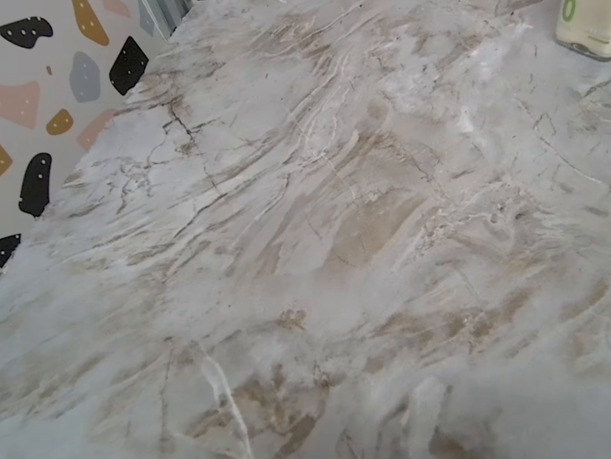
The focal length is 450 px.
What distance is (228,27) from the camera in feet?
1.341

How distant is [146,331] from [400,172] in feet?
0.490

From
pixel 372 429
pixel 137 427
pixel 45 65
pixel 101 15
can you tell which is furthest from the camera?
pixel 101 15

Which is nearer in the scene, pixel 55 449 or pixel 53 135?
pixel 55 449

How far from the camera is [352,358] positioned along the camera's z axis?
0.185 metres

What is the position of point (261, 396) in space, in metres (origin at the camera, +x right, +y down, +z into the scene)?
(-0.017, 0.065, 0.186)

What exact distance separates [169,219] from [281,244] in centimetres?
7.5

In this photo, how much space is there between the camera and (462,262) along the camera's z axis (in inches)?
7.80

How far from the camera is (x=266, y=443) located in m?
0.173

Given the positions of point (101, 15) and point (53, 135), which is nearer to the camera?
point (53, 135)

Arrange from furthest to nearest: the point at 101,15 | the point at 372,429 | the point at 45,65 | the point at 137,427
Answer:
the point at 101,15, the point at 45,65, the point at 137,427, the point at 372,429

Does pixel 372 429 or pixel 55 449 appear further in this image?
pixel 55 449

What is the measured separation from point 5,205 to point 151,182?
0.410 feet

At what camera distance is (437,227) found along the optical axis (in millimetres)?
214

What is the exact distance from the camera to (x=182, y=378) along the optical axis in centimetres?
20.2

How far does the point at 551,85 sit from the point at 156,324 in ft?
0.822

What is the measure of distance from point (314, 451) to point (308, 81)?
0.235m

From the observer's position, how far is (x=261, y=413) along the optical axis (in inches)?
7.14

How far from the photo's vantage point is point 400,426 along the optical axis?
16.2 cm

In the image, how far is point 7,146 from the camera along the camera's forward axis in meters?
0.349

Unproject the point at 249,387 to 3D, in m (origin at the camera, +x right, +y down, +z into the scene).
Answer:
(-0.022, 0.062, 0.190)

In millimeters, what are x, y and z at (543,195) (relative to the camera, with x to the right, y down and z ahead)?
(116, -15, 208)

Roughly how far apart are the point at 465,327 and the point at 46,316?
0.210m
